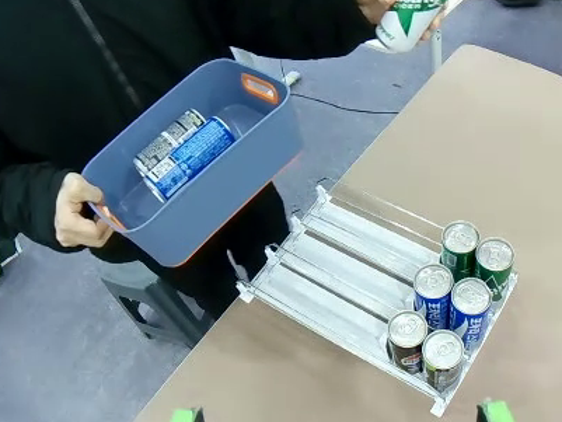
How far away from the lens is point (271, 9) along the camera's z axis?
29.66 inches

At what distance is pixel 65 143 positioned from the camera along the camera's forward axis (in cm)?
71.7

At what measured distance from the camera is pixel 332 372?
0.72m

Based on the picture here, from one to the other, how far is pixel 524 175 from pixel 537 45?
75.55 inches

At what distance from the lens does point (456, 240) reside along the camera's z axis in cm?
63.9

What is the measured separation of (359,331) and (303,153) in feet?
5.28

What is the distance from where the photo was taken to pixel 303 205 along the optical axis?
2.11m

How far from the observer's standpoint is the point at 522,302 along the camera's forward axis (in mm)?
703

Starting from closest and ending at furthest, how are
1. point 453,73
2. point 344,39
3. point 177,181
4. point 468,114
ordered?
point 177,181
point 344,39
point 468,114
point 453,73

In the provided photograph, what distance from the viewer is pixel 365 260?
0.82 meters

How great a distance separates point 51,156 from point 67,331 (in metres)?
1.51

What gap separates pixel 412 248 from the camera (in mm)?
802

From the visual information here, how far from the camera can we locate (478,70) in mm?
1024

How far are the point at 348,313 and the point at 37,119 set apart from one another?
1.830ft

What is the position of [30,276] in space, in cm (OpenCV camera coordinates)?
(-123.4, 29.3, 224.3)

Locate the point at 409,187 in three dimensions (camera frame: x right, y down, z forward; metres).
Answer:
(0.229, -0.045, 0.881)

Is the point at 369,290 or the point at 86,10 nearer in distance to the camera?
the point at 86,10

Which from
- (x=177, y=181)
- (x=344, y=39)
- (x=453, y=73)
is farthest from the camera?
(x=453, y=73)

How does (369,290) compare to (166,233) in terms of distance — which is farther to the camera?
(369,290)

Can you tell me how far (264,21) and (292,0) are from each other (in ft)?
0.21

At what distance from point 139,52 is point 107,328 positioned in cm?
150.7

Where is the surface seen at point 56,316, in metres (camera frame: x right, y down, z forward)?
(-1.007, 0.442, 2.058)

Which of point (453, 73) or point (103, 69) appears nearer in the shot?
point (103, 69)
